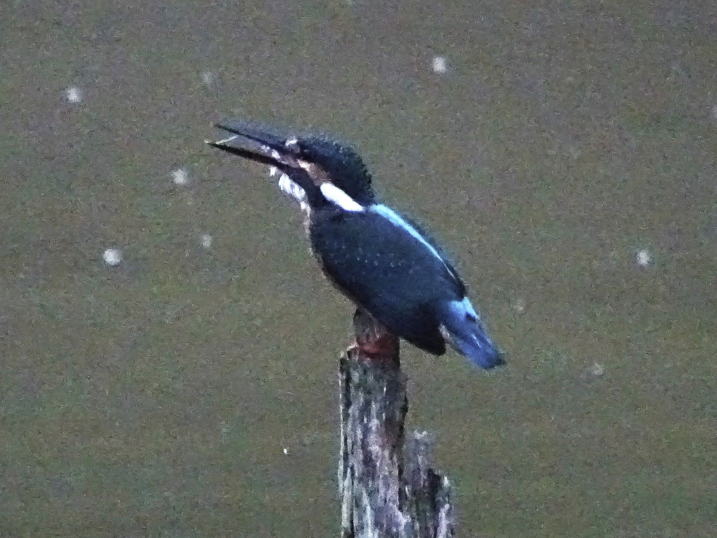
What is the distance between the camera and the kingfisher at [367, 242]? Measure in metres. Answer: 0.636m.
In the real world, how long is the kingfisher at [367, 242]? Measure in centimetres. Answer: 15.1cm.
